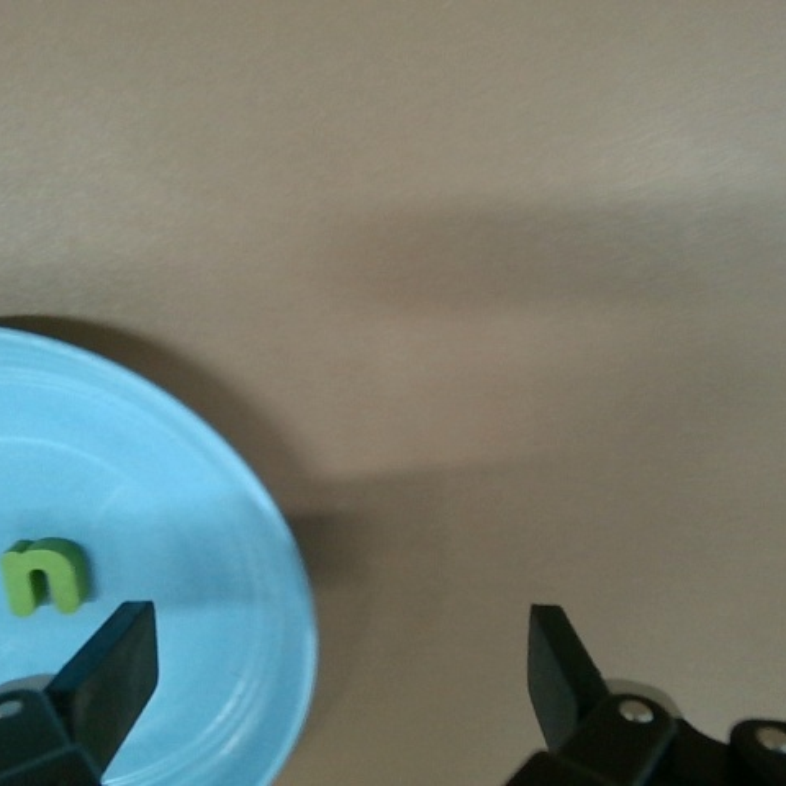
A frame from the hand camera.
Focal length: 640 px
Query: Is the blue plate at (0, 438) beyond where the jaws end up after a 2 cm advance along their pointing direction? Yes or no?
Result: yes
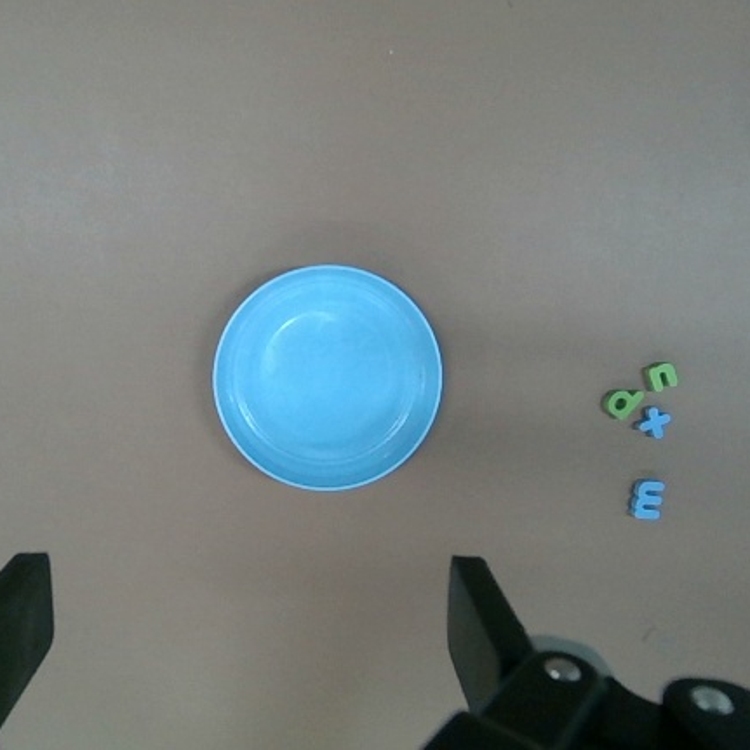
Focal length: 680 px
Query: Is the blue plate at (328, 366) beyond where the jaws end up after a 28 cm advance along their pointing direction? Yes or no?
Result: yes
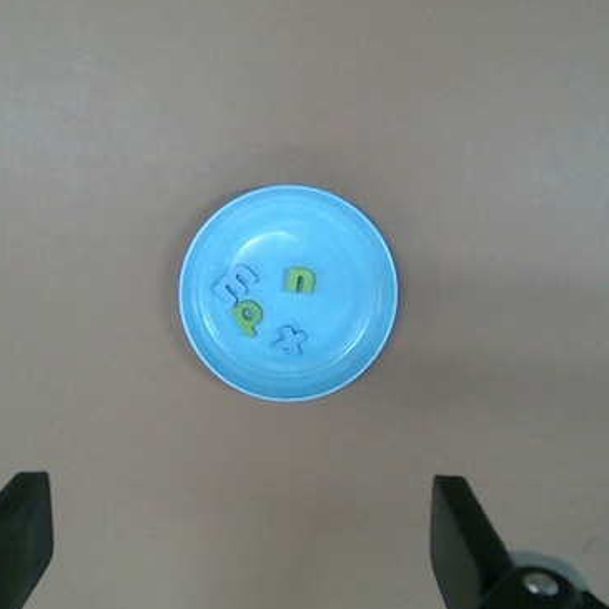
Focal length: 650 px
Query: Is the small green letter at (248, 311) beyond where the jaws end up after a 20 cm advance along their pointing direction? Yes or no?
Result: yes
